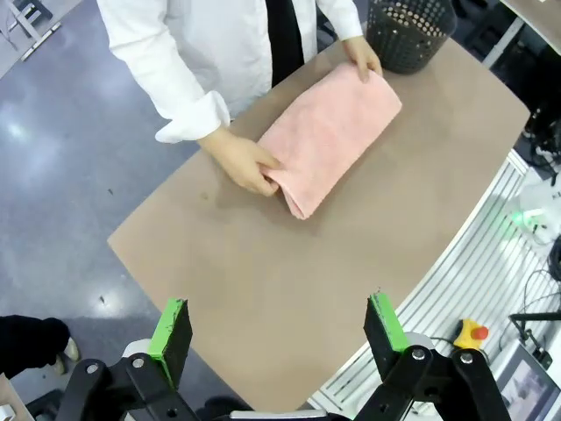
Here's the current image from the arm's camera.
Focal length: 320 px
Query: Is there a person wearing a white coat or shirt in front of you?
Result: Yes, someone in a white garment is standing at the table.
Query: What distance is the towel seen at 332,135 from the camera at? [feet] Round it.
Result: 2 feet
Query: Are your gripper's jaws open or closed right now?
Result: Open, with a wide gap.
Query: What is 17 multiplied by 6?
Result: It's 102.
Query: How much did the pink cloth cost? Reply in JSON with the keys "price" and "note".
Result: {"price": null, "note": "I can't tell the price of the pink cloth from a photo."}
